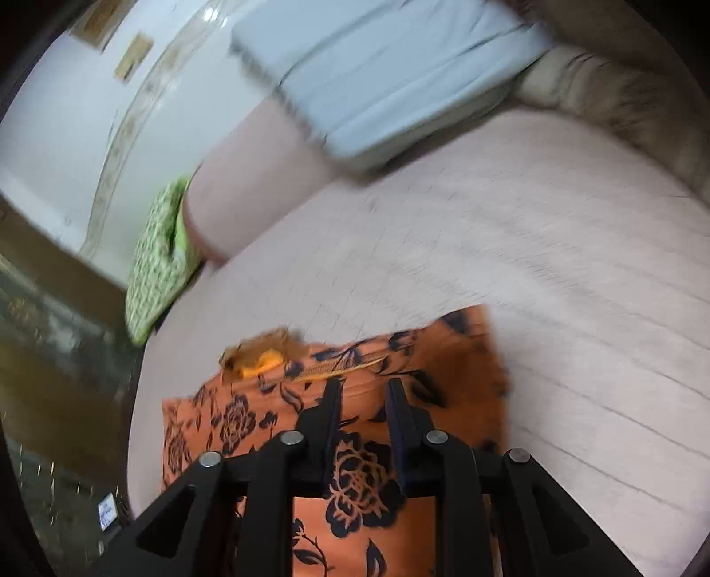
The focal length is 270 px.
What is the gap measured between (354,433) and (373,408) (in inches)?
0.87

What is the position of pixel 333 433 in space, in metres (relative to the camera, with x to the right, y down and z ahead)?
(-0.008, 0.041, 0.083)

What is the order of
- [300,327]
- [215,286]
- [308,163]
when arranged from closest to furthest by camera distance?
[300,327] → [308,163] → [215,286]

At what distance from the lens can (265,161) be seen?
16.91 inches

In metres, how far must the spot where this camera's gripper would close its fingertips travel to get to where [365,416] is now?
0.060

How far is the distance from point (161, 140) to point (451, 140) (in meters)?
0.893

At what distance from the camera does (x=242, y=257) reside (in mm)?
521

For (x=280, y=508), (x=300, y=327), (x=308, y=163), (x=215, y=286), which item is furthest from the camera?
(x=215, y=286)

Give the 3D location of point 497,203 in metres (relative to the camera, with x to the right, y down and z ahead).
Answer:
(0.128, -0.097, 0.213)

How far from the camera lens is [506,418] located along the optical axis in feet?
0.448

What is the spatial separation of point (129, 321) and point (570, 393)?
1.067 metres

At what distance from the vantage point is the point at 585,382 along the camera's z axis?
0.115m

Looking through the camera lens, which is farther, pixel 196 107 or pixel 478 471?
pixel 196 107

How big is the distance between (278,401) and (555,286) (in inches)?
9.84

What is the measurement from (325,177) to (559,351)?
0.439 m

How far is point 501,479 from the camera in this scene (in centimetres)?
6.1

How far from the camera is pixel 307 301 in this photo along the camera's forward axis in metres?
0.312

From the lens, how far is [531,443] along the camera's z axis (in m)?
0.120

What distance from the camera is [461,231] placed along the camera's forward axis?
225 mm

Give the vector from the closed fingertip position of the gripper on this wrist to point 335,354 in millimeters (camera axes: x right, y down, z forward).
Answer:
(-21, 3, 102)

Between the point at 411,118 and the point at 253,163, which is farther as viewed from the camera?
the point at 253,163

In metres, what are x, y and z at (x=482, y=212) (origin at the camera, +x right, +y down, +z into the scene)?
(0.113, -0.087, 0.219)

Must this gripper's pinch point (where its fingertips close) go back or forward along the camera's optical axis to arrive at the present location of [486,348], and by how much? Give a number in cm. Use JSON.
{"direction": "forward", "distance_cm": 2.7}

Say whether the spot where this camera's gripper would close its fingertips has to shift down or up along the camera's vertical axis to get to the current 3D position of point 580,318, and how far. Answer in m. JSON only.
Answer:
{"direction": "up", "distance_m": 0.030}

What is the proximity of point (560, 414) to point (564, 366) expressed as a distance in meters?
0.030

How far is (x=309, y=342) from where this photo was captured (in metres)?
0.275

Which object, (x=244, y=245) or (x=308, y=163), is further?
(x=244, y=245)
